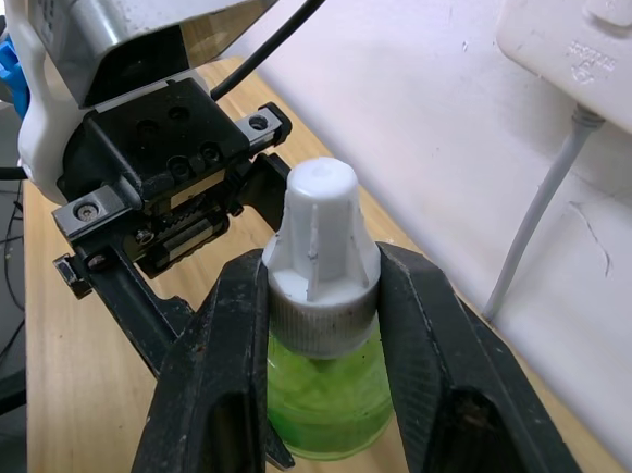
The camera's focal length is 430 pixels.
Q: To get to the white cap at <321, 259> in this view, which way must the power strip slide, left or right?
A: left
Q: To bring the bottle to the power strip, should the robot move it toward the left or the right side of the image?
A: right
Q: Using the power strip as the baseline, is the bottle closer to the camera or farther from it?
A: closer
